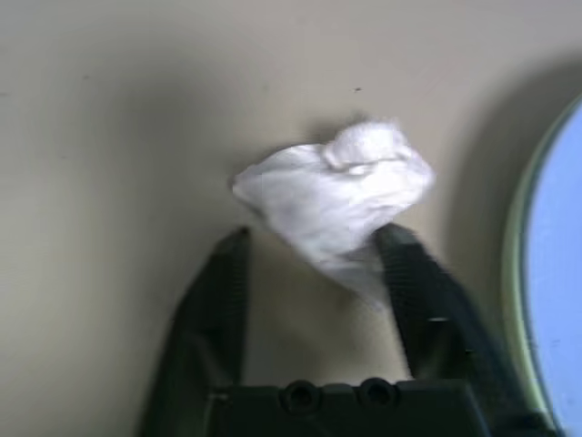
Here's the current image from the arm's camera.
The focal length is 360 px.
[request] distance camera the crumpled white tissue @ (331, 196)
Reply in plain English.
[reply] Approximately 11 centimeters.
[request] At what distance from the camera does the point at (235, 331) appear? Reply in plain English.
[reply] It's about 9 centimeters away.
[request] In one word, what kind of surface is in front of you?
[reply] Tabletop
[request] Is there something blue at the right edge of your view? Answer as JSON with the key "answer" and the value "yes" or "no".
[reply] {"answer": "yes"}
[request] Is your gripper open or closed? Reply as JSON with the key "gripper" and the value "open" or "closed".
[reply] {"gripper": "open"}
